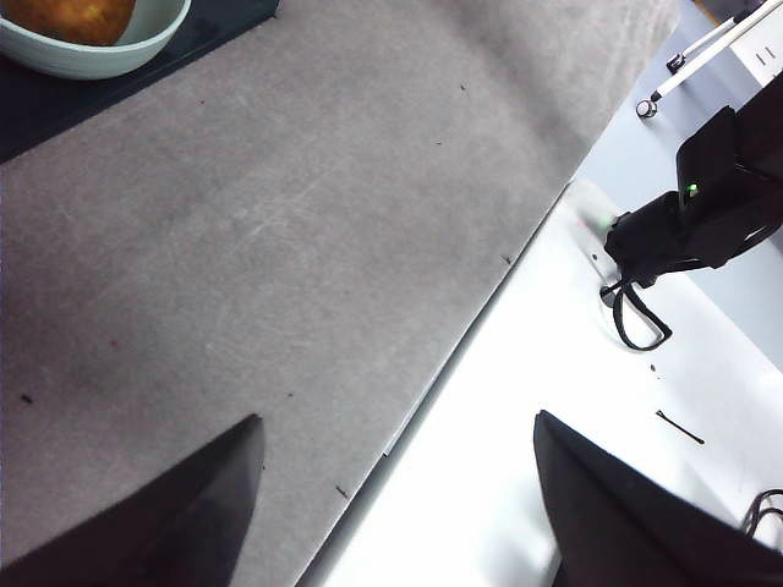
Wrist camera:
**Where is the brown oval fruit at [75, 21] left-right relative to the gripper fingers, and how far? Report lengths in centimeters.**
Looks like 17.2 cm left.

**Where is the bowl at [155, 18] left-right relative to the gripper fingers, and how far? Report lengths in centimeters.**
Looks like 13.8 cm left.

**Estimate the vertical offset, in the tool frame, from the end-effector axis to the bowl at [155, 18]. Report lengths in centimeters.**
Move 10.6 cm up.

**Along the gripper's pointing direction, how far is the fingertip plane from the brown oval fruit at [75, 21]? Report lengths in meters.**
The brown oval fruit at [75, 21]: 0.218 m.

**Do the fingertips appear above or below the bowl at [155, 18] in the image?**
In the image, the fingertips are below the bowl at [155, 18].

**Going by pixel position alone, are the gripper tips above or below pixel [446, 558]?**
The gripper tips appear above pixel [446, 558] in the camera image.

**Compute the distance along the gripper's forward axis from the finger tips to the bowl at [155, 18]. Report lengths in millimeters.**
Estimated 242 mm.

